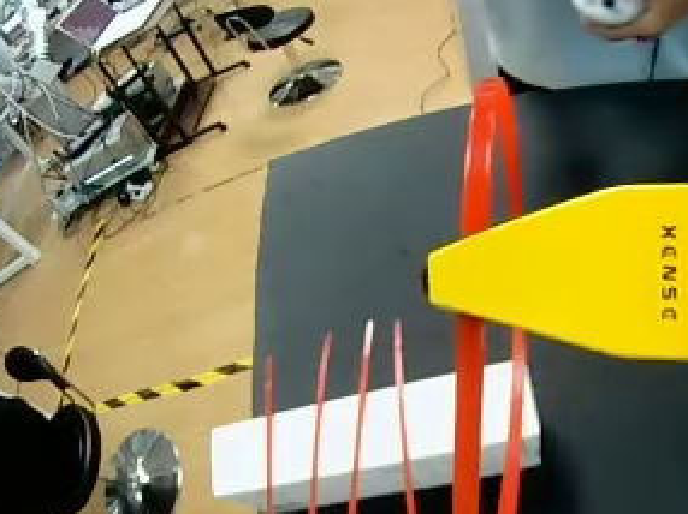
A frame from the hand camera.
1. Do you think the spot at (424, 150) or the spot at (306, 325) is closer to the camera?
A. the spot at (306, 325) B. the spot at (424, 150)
A
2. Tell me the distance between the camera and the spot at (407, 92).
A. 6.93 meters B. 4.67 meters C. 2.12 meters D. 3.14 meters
C
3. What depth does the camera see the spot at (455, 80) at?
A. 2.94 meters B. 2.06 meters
B
